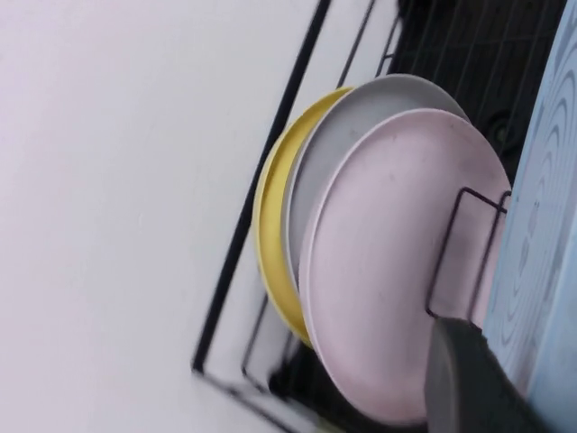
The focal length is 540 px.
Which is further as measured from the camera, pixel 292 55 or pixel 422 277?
pixel 292 55

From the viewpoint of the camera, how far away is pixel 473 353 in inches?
3.74

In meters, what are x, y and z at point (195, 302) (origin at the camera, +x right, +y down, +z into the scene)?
(-0.072, 0.063, 0.437)

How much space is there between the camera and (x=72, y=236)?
1.227 ft

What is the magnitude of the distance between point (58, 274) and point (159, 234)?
0.249 ft

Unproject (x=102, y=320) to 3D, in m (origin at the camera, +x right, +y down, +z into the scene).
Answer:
(-0.131, 0.070, 0.393)

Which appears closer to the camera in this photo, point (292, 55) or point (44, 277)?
point (44, 277)

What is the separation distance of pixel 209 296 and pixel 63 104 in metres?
0.18

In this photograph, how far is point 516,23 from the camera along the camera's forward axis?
0.49m

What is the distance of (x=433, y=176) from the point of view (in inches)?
13.67

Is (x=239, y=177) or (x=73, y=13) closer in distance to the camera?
(x=73, y=13)

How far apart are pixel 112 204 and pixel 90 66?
0.09 metres

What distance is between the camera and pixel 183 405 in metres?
0.44

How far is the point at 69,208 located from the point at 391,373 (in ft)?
0.78

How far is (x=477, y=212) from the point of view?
36.2 cm

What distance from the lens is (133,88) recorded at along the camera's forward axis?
38.8 centimetres

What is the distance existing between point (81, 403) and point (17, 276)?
0.342 ft

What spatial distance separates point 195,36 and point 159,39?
1.20 inches

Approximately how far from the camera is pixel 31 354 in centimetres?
36.5

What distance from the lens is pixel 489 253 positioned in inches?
14.40

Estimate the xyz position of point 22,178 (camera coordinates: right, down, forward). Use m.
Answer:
(-0.168, -0.029, 0.351)
